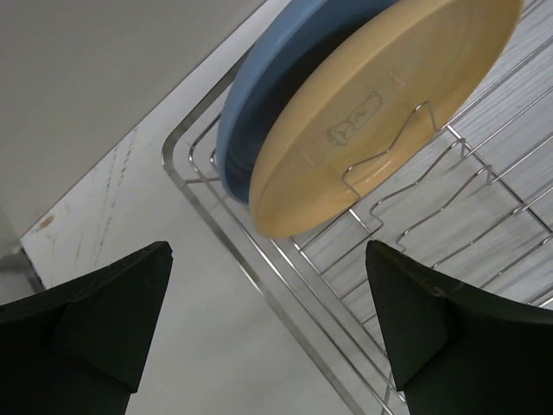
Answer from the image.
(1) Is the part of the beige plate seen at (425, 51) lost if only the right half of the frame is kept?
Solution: no
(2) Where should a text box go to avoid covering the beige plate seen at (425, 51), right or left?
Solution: left
